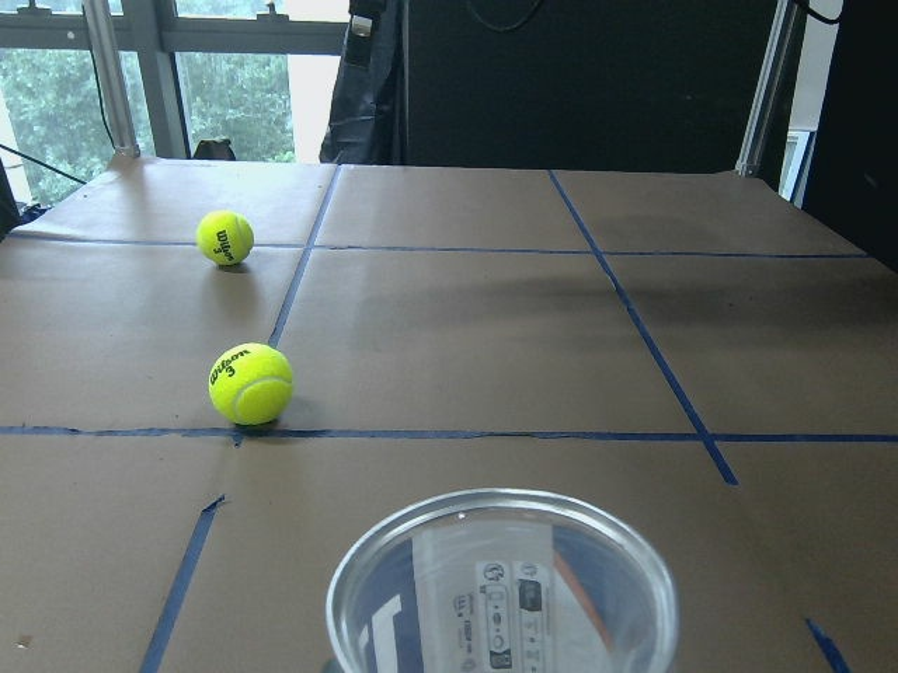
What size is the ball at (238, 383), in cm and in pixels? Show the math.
Actual size ≈ 6.5 cm
Opposite edges: (209, 383), (292, 383)
Size in pixels = 292 - 209 = 83 px
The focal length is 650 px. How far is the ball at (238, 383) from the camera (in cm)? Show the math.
Distance from the camera = focal length × actual size / size in pixels = 650 × 6.5 / 83 = 50.9 cm
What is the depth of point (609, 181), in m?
1.213
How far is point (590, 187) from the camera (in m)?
1.183
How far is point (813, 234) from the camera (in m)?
1.012
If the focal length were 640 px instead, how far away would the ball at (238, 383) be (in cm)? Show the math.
Distance from the camera = focal length × actual size / size in pixels = 640 × 6.5 / 83 = 50.1 cm
